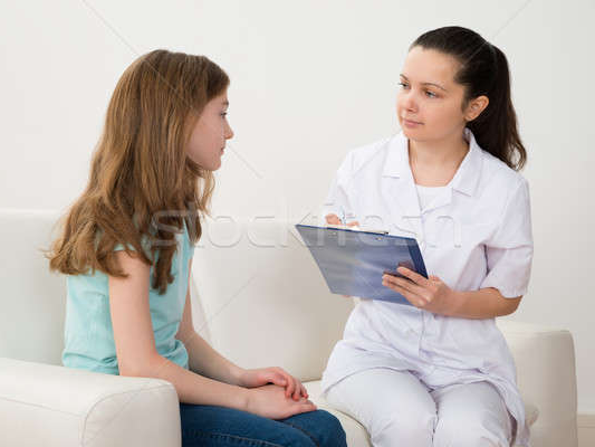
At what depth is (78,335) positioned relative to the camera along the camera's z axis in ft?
3.83

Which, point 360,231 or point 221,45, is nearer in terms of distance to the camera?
point 360,231

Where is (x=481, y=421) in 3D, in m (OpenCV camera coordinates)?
(0.33, 0.35, 1.19)

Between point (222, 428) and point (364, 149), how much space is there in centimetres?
77

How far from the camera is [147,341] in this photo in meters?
1.07

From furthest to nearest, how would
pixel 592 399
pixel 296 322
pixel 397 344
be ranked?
pixel 592 399 → pixel 296 322 → pixel 397 344

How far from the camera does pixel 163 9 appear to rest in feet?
7.11

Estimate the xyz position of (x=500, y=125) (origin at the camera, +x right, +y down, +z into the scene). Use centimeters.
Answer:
(47, -23, 155)

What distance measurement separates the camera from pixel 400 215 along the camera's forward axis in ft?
4.77

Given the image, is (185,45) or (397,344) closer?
(397,344)

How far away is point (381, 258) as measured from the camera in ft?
4.13

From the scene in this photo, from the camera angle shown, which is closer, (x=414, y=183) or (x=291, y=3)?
(x=414, y=183)

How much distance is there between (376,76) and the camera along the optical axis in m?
2.13

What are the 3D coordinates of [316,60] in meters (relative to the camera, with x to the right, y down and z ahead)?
(0.06, -0.52, 2.14)

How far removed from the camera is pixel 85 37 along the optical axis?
2147mm

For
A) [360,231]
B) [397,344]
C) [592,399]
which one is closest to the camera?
[360,231]

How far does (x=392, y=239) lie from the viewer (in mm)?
1158

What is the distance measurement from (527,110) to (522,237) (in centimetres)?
82

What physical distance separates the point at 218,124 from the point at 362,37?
1.02 m

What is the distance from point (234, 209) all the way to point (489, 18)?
3.24 feet

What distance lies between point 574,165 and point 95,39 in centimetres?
155

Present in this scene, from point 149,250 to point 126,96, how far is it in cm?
28

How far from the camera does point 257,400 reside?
44.0 inches
